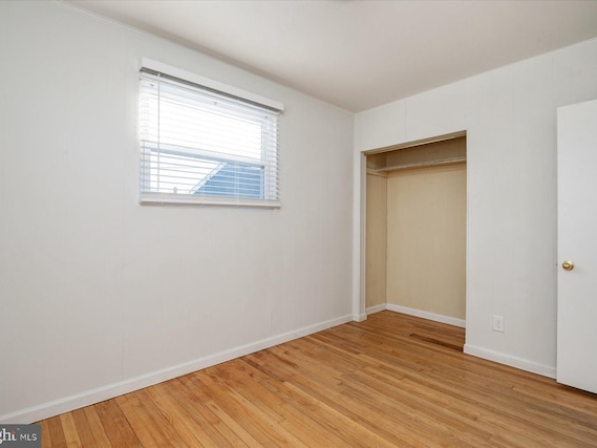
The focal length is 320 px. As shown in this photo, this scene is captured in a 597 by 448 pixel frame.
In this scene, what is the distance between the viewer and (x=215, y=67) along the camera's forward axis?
2.73m

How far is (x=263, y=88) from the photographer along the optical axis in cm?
307

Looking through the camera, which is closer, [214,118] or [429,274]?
[214,118]

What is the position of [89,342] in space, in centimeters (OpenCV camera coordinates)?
(-138, 78, 214)

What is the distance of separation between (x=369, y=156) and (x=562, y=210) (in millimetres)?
2317

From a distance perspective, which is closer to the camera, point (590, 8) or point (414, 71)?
point (590, 8)

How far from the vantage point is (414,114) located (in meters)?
3.37

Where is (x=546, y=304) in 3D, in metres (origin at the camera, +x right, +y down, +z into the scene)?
(2.00, 0.65, 2.53)

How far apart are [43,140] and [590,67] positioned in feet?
12.6

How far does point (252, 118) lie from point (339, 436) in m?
2.57

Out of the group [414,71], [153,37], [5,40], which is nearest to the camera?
[5,40]

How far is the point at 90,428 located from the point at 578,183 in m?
3.57

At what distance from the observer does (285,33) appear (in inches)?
91.8

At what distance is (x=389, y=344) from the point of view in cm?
318

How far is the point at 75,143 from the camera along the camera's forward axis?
210cm

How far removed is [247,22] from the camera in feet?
7.27

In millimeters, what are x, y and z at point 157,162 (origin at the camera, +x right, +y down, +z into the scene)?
(-1049, -464, 2413)

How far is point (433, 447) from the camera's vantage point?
5.53ft

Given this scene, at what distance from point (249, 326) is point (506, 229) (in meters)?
2.45

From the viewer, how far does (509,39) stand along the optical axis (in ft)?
7.73

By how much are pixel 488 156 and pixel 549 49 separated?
896mm

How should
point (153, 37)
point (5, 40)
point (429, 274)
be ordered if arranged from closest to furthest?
point (5, 40)
point (153, 37)
point (429, 274)

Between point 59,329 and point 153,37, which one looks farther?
point 153,37
